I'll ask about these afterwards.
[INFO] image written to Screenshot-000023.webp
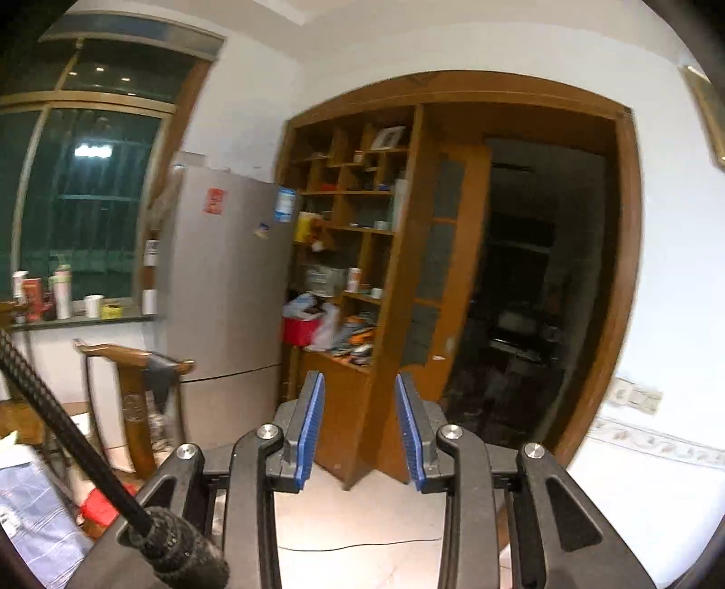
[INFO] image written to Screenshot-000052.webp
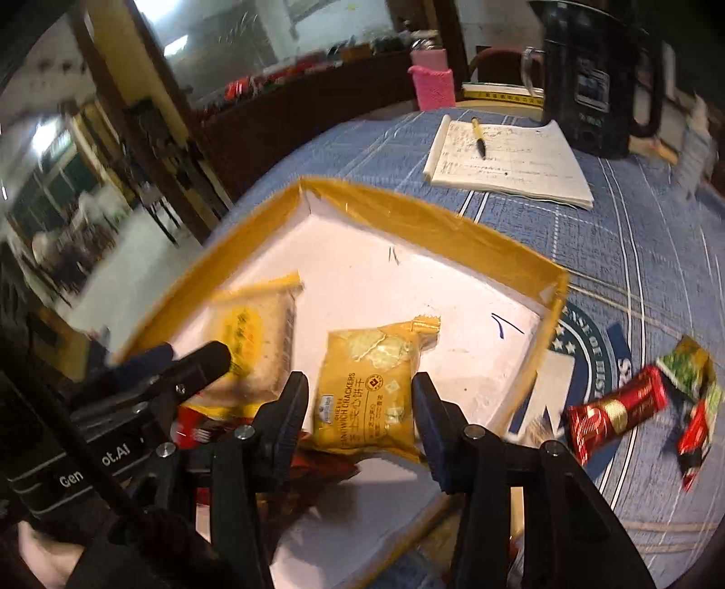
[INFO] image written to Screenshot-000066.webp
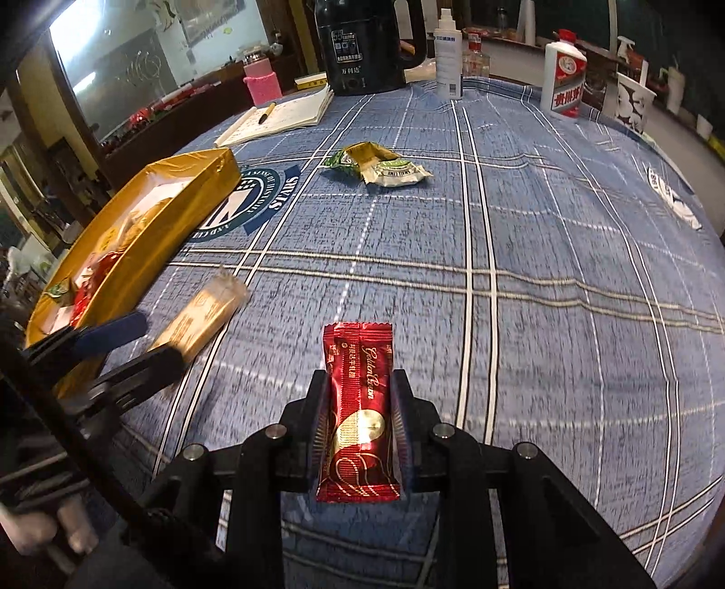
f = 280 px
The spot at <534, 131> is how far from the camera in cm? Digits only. 26.4
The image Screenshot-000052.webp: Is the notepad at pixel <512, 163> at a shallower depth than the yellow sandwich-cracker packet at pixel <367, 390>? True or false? false
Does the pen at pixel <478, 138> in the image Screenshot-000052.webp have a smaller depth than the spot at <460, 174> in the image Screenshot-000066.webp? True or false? false
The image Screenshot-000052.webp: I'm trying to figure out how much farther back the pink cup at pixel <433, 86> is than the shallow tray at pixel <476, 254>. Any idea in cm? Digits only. 23.8
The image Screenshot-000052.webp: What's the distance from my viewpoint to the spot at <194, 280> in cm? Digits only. 20.1
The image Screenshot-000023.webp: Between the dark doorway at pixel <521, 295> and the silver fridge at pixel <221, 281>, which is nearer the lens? silver fridge
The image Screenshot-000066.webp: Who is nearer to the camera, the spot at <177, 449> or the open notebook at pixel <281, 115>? spot at <177, 449>
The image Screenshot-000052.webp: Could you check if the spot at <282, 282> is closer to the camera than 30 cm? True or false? true
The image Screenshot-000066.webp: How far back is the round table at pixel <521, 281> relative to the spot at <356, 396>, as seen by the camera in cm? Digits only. 3.1
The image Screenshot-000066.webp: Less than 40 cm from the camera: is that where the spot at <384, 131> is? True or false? true
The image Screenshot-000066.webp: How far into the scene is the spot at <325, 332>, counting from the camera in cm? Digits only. 13.6
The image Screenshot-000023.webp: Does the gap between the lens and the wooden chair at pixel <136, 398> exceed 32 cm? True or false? true
